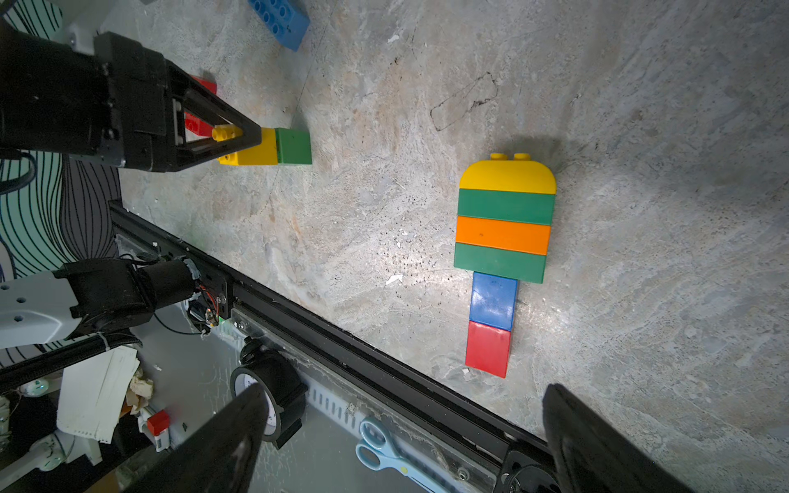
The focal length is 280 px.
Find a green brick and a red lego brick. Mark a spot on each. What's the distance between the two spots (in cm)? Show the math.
Green brick: pixel (486, 204), depth ≈ 20.0 cm
Red lego brick: pixel (486, 346), depth ≈ 21.9 cm
Offset in the image plane ≈ 10.2 cm
Depth offset = 21.9 - 20.0 = 1.9 cm
Total distance = sqrt(offset in the image plane^2 + depth offset^2) = sqrt(10.2^2 + 1.9^2) = 10.4 cm
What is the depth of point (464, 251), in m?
0.213
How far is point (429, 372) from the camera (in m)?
0.286
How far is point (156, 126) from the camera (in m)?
0.166
